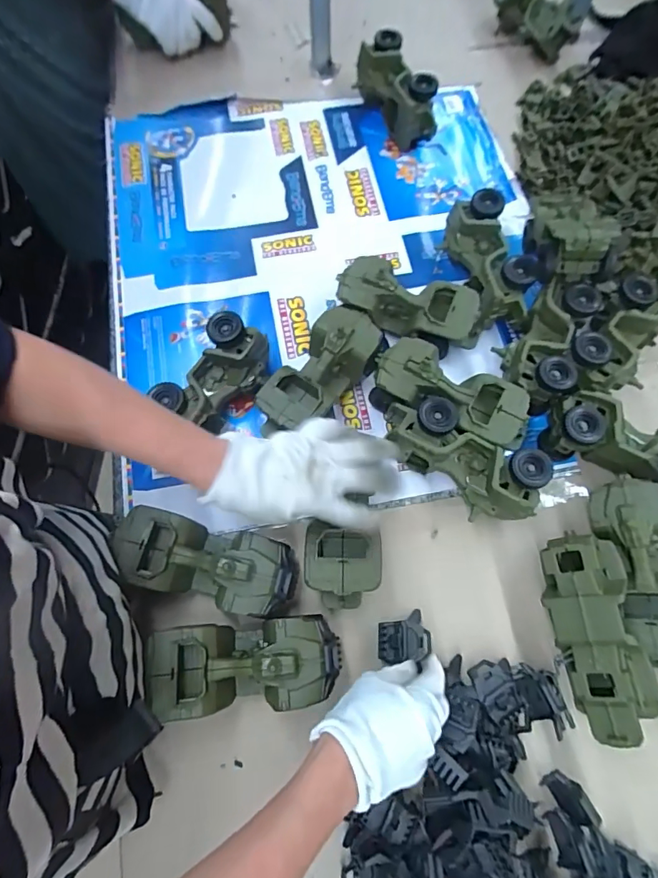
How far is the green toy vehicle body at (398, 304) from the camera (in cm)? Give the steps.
Opposite edges: (338, 277), (476, 323)
Physical size ≈ 18.3 cm
Size in pixels = √((476 − 338)² + (323 − 277)²) = 145 px
Focal length ≈ 460 px
Distance = focal length × physical size / size in pixels = 460 × 18.3 / 145 = 58.1 cm
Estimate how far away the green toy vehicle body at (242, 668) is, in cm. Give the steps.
Opposite edges: (144, 678), (342, 657)
Physical size ≈ 19.8 cm
Size in pixels = √((342 − 144)² + (678 − 657)²) = 199 px
Distance = focal length × physical size / size in pixels = 460 × 19.8 / 199 = 45.8 cm
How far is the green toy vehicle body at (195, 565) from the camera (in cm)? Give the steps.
Opposite edges: (112, 542), (296, 586)
Physical size ≈ 20.2 cm
Size in pixels = √((296 − 112)² + (586 − 542)²) = 189 px
Distance = focal length × physical size / size in pixels = 460 × 20.2 / 189 = 49.2 cm
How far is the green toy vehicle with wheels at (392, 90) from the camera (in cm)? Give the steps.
Opposite edges: (363, 41), (429, 139)
Physical size ≈ 18.9 cm
Size in pixels = √((429 − 363)² + (139 − 41)²) = 118 px
Distance = focal length × physical size / size in pixels = 460 × 18.9 / 118 = 73.7 cm
